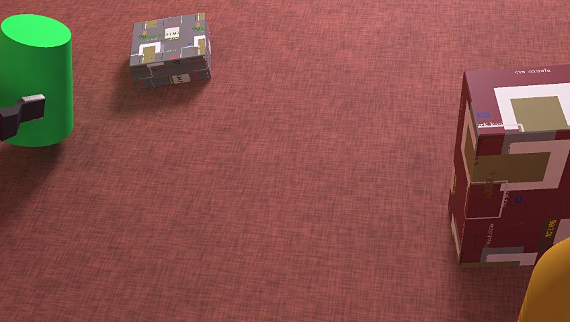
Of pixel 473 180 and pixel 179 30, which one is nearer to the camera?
pixel 473 180

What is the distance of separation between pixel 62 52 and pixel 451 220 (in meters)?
0.376

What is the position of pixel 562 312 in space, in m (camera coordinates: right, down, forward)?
(0.121, 0.066, 0.289)

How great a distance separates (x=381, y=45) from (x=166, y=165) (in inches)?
10.64

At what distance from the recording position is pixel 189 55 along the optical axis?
70.2cm

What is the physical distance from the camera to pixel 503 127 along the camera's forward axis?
42.0 cm

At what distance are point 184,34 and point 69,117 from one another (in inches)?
6.23

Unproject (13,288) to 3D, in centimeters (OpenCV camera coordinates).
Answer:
(-23.4, 11.0, 57.2)

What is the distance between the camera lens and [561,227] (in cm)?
49.0

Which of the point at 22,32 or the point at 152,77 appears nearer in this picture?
the point at 22,32

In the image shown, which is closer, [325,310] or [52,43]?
[325,310]

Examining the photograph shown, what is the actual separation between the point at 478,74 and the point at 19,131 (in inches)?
16.42

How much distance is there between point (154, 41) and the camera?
2.375ft

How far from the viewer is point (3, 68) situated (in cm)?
59.6

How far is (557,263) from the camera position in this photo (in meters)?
0.298

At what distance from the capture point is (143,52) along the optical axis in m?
0.714

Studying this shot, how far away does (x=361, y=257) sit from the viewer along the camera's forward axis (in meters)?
0.552

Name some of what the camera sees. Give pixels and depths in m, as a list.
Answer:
- box [171,51]: 0.710 m
- cup [37,73]: 0.596 m
